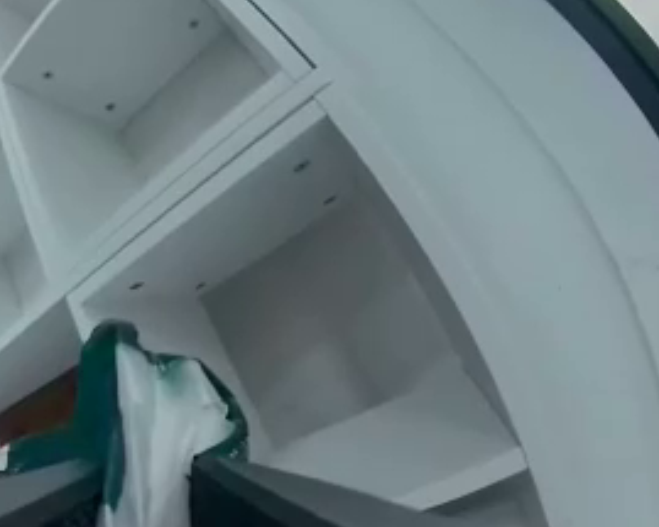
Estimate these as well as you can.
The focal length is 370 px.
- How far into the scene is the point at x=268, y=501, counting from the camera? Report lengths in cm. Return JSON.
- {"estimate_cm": 7.8}
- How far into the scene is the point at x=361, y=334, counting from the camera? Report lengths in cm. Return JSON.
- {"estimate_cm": 45.3}
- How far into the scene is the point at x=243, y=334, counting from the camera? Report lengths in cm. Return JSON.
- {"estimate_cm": 47.5}
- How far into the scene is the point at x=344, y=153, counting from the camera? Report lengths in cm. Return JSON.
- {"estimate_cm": 31.4}
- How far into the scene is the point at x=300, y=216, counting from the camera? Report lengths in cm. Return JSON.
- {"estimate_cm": 40.9}
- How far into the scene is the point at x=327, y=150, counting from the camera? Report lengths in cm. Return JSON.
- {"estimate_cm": 28.7}
